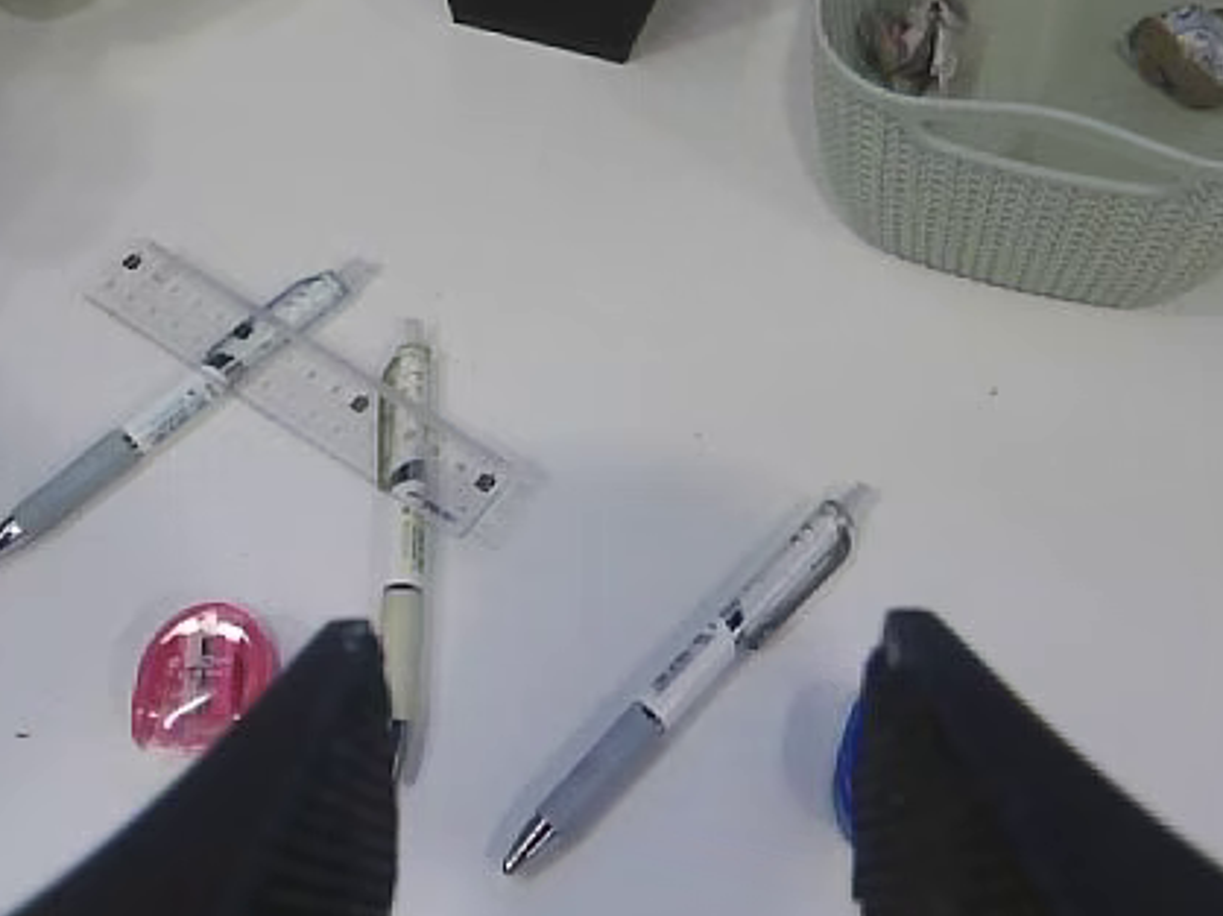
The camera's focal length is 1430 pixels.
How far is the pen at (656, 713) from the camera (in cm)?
40.0
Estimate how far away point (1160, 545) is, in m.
0.420
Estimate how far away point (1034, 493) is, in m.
0.431
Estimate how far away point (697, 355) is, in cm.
46.3
